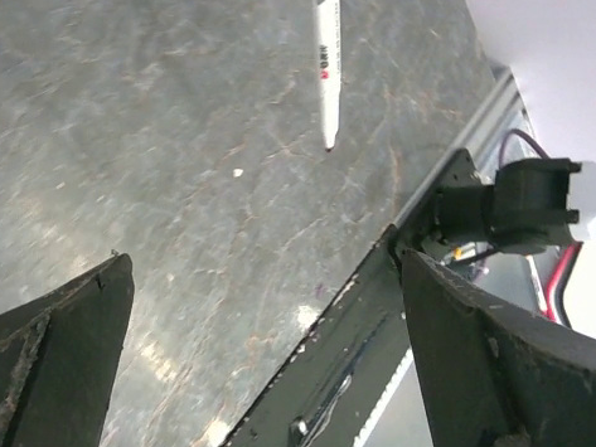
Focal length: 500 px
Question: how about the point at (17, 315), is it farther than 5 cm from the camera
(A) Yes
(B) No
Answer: (A)

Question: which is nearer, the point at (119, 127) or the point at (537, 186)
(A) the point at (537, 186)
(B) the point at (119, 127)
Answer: (B)

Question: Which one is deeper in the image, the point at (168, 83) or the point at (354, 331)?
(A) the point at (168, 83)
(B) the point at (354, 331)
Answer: (B)

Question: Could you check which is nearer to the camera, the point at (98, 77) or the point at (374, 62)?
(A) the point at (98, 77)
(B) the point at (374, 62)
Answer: (A)

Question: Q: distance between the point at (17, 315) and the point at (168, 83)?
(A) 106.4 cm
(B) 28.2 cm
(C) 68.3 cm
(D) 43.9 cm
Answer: (B)

